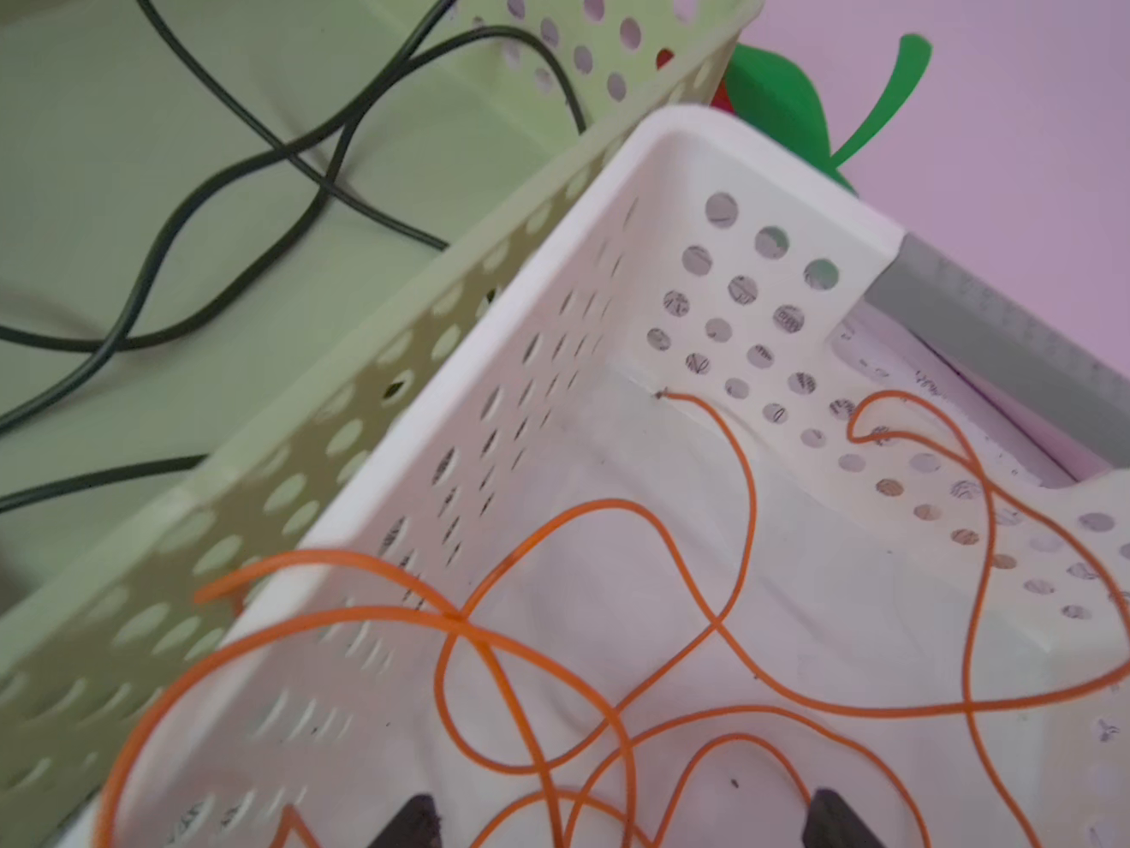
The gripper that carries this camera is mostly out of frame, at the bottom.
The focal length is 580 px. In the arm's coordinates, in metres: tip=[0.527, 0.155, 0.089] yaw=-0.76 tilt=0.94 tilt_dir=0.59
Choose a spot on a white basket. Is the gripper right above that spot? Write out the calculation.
White basket: pixel (745, 151)
Where the gripper would land: (547, 815)
Gap right in the image ≈ 0.025 m
Gap up in the image ≈ 0.131 m
Image right, in the arm's axes = (cos(yaw), sin(yaw)) = (cos(-0.76), sin(-0.76)) = (0.725, -0.689)
Image up, in the arm's axes = (-sin(yaw), cos(yaw)) = (0.689, 0.725)
Move = gap right × image right + gap up × image up = 0.025 × (0.725, -0.689) + 0.131 × (0.689, 0.725) = (0.108, 0.078) m
New position = tip + move = (0.527, 0.155) + (0.108, 0.078) = (0.635, 0.233) m
Length of the move = √(0.108² + 0.078²) = 0.133 m
Lined up (within 0.02 m)? 0.133 ≥ 0.02, so no
